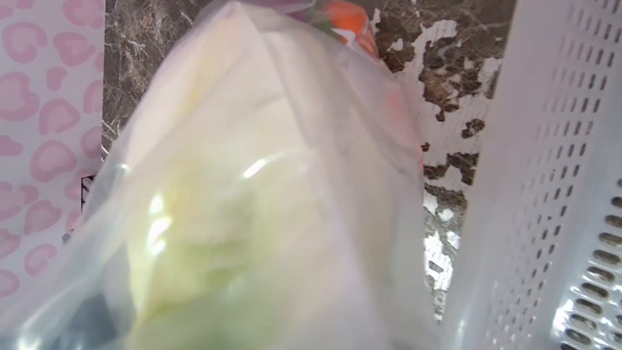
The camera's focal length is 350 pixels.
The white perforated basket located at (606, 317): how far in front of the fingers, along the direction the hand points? 0.064 m
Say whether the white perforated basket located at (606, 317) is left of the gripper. no
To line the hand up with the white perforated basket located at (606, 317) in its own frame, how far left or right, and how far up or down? 0.186 m right and 0.080 m down
